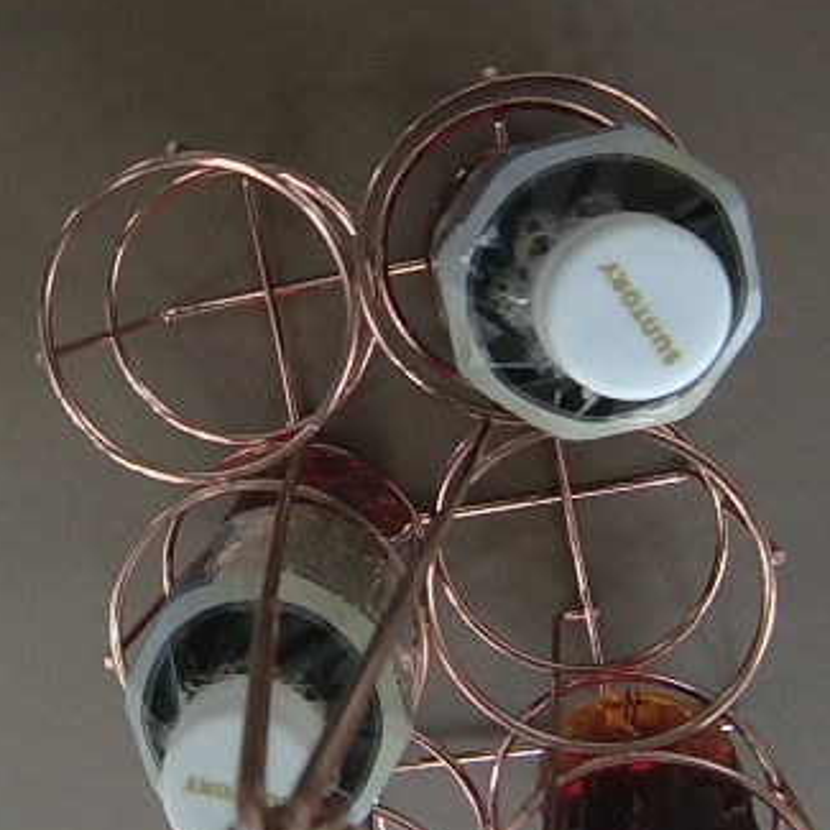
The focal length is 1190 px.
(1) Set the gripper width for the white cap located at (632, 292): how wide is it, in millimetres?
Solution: 34 millimeters.
